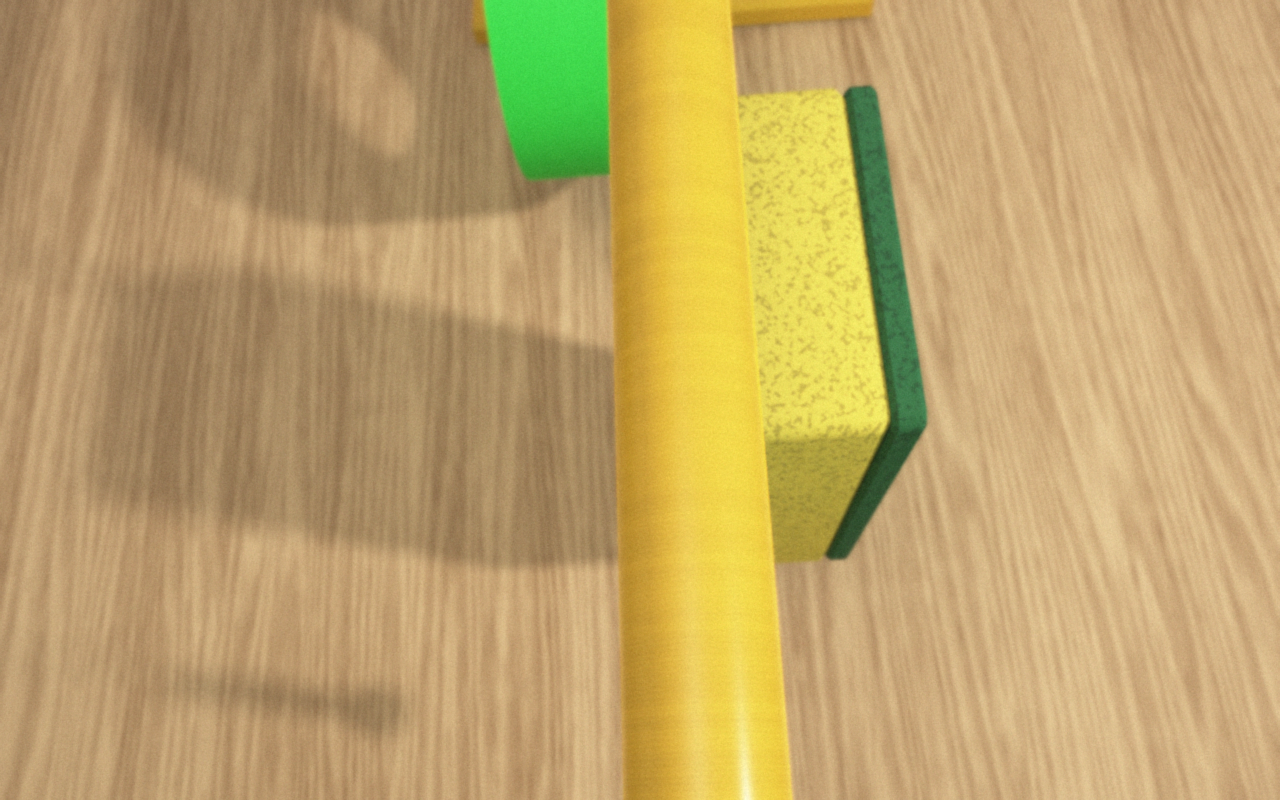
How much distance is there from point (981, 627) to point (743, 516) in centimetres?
23.0

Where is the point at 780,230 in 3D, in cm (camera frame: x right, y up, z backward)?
(2.5, 3.1, -18.0)

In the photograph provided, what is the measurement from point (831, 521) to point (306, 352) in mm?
221

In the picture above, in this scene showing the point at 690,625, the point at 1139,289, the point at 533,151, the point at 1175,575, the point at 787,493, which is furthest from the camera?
the point at 1139,289

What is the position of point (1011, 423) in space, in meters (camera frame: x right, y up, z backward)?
(0.125, -0.008, -0.336)

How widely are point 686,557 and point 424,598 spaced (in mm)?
238

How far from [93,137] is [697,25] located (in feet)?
1.18

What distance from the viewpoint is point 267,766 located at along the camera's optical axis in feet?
1.02

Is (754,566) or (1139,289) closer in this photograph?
(754,566)

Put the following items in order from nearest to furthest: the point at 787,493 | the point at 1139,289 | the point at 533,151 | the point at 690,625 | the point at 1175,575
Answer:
the point at 690,625 < the point at 787,493 < the point at 533,151 < the point at 1175,575 < the point at 1139,289

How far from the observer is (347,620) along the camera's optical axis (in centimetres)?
32.7

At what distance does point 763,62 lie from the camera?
1.302ft

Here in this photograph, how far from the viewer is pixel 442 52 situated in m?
0.41

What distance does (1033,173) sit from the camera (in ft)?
1.21

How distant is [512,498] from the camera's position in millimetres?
338

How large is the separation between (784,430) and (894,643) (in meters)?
0.17

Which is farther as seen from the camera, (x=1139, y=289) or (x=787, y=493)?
(x=1139, y=289)

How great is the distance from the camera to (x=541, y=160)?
29.4 cm

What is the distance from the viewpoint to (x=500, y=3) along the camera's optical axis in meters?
0.26

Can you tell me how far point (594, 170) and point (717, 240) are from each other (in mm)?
190

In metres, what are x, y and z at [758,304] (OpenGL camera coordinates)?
(0.021, 0.017, -0.175)

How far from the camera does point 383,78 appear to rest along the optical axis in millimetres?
407

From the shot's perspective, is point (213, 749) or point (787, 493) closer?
point (787, 493)
